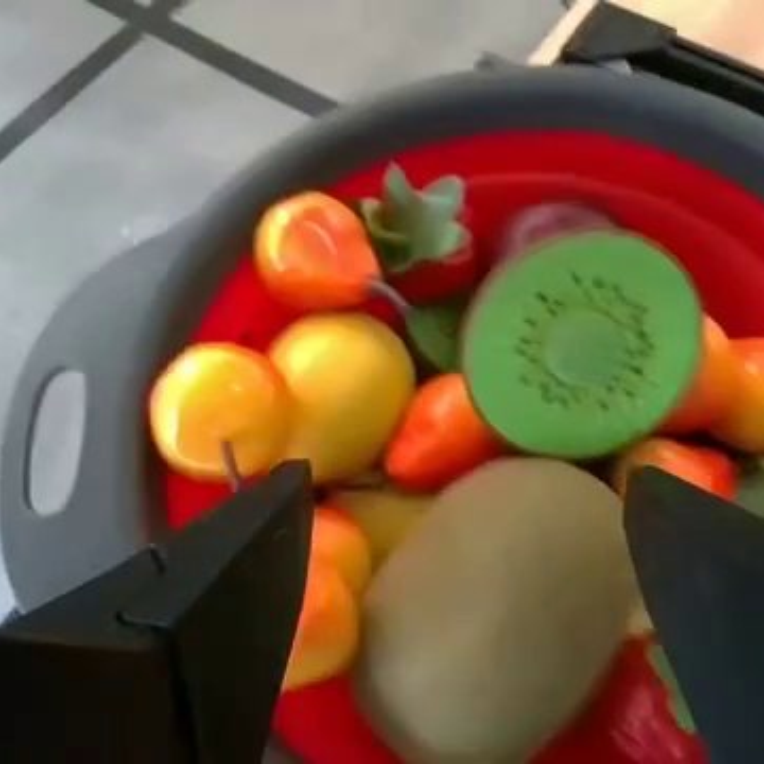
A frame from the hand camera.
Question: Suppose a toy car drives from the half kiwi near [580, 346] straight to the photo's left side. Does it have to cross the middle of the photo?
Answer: yes

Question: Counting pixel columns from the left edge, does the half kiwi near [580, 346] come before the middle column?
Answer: no

